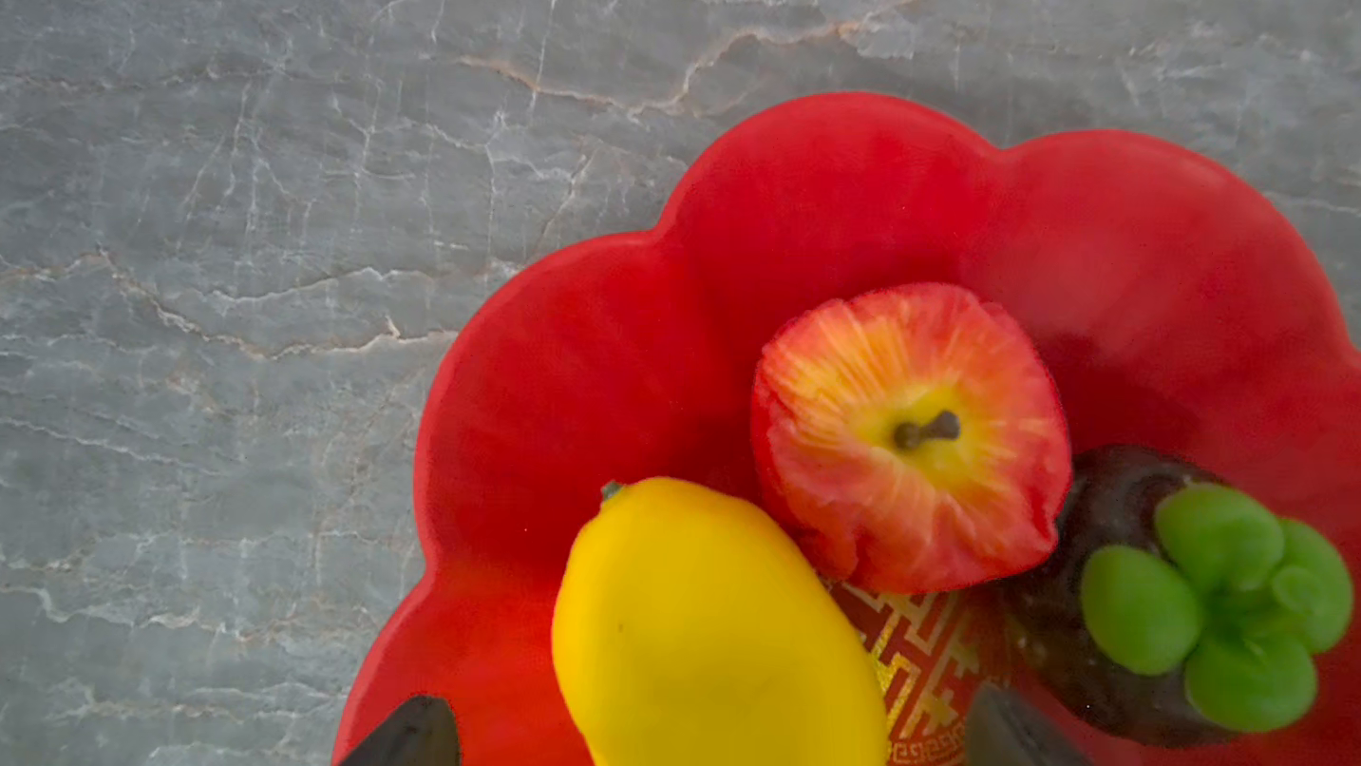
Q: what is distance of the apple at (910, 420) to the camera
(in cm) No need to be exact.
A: 12 centimetres
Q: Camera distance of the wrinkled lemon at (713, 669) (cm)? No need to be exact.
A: 12 centimetres
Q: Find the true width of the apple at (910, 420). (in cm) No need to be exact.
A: 6 centimetres
